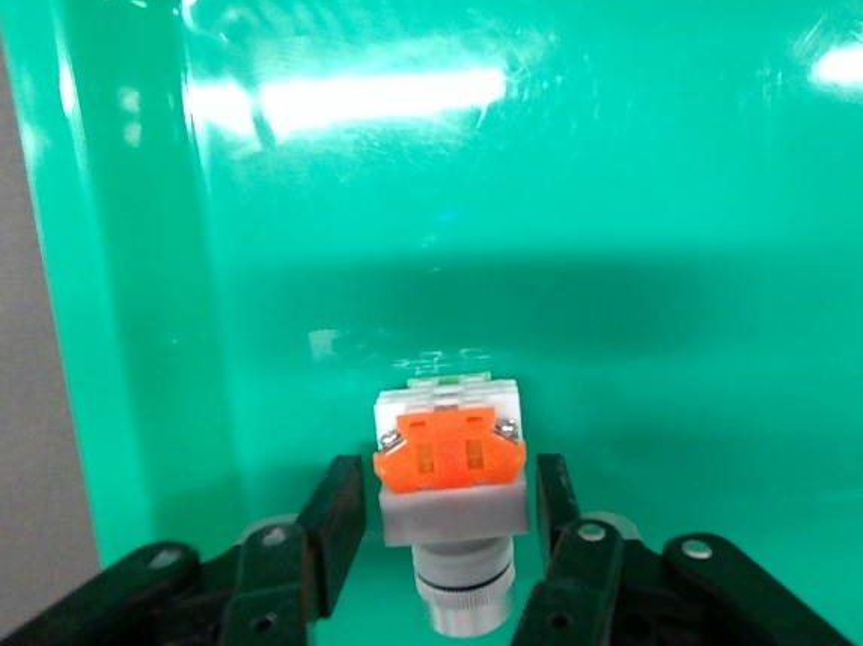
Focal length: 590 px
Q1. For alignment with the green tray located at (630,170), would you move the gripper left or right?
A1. right

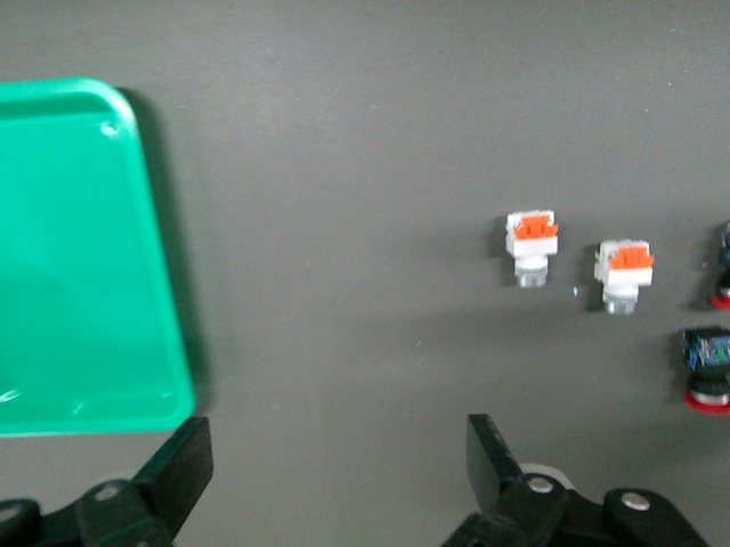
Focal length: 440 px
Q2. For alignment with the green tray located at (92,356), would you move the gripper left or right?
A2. left

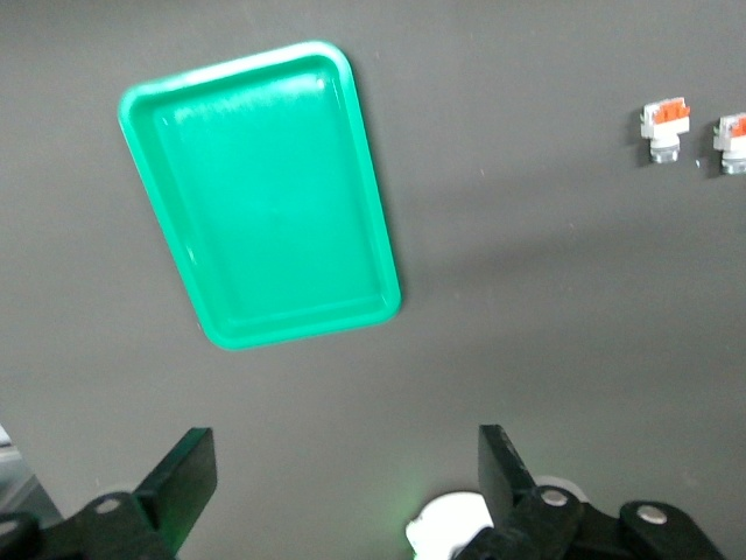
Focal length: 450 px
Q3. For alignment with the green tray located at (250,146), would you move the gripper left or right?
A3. left

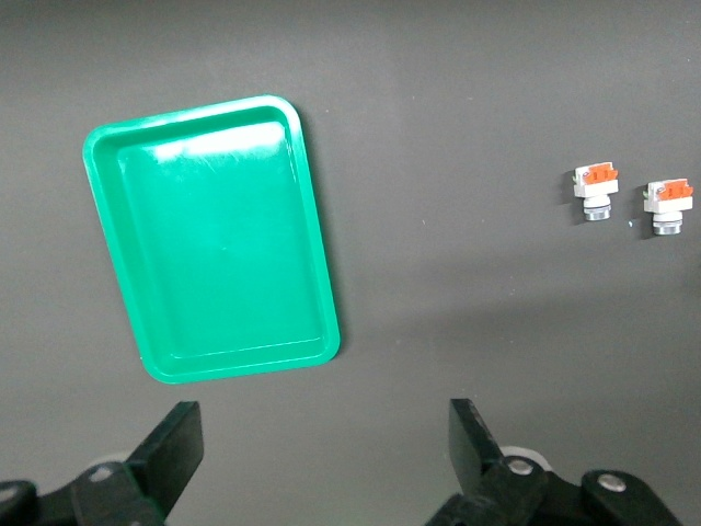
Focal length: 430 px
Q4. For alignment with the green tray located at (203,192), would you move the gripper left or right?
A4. left

